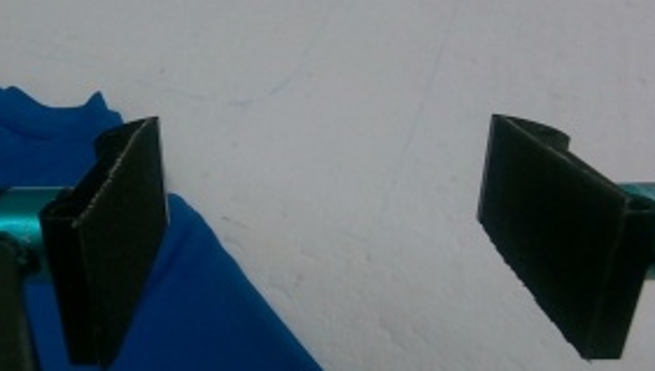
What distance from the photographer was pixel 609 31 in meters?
0.293

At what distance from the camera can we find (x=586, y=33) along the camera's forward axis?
0.292 m

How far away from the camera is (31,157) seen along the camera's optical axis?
9.39 inches

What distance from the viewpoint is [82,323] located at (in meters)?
0.071

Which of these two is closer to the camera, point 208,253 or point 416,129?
point 208,253

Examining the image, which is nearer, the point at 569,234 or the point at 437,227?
the point at 569,234

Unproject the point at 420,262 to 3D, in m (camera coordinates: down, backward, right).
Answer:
(0.031, -0.214, 0.037)

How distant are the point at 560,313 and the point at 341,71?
0.211m

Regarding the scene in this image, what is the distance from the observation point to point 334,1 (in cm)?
31.7

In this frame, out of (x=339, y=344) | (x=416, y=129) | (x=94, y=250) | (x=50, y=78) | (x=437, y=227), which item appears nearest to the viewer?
(x=94, y=250)

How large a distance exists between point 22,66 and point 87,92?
0.057m

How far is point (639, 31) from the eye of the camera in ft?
0.959

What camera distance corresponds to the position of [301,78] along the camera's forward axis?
0.278m

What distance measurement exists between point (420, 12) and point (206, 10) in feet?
0.444

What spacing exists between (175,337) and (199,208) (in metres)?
0.060

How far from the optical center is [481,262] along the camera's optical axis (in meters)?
0.214

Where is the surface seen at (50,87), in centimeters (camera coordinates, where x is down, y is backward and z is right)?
(-5.8, -28.0, -16.4)

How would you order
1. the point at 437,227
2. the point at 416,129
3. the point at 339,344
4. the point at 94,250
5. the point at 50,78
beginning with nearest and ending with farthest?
the point at 94,250
the point at 339,344
the point at 437,227
the point at 416,129
the point at 50,78

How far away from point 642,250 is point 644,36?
0.865 ft

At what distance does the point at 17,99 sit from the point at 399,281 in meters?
0.224

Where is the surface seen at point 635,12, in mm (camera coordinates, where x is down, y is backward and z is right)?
(-99, -301, 174)

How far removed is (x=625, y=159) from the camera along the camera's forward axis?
0.242m

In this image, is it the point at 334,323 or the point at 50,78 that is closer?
the point at 334,323
